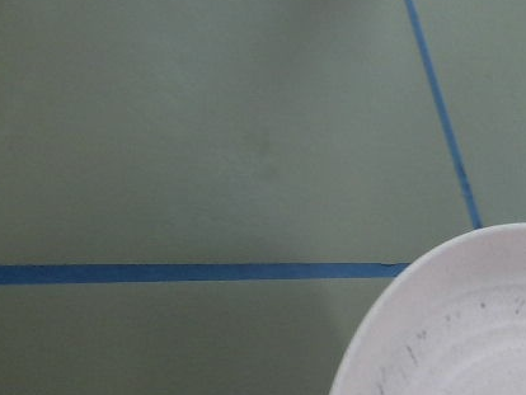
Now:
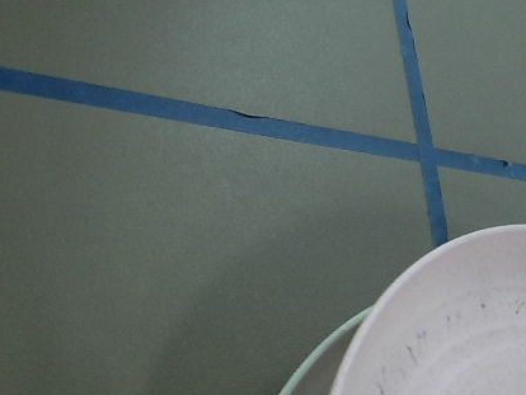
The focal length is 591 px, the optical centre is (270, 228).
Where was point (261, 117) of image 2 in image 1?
[393, 263]
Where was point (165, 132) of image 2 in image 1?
[346, 286]
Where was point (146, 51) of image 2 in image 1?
[323, 231]
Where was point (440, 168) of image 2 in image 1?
hidden
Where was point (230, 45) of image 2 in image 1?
[366, 214]
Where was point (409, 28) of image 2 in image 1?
[462, 174]
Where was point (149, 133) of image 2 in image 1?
[338, 289]
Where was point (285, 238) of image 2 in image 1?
hidden
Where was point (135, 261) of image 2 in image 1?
hidden
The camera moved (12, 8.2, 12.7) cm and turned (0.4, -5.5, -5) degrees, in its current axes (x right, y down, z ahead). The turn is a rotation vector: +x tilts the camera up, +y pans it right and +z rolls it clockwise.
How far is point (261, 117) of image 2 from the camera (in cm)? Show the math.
Match in image 1: (393, 263)
Lens distortion: small
Without the rotation = (393, 263) rotated by (-0.4, 5.5, 5) degrees = (450, 281)
Parallax in x = 450 - 261 = 189 px
Pixels from centre = 450 - 270 = 180 px
Depth = (focal length × move right - pixels from centre × move ahead) / parallax = (591 × 12 - 180 × 12.7) / 189 = (7092 - 2286) / 189 = 4806 / 189 = 25.4 cm
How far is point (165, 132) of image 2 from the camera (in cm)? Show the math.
Match in image 1: (346, 286)
Lens distortion: small
Without the rotation = (346, 286) rotated by (-0.4, 5.5, 5) degrees = (399, 300)
Parallax in x = 399 - 165 = 234 px
Pixels from centre = 399 - 270 = 129 px
Depth = (focal length × move right - pixels from centre × move ahead) / parallax = (591 × 12 - 129 × 12.7) / 234 = (7092 - 1638.3) / 234 = 5453.7 / 234 = 23.3 cm
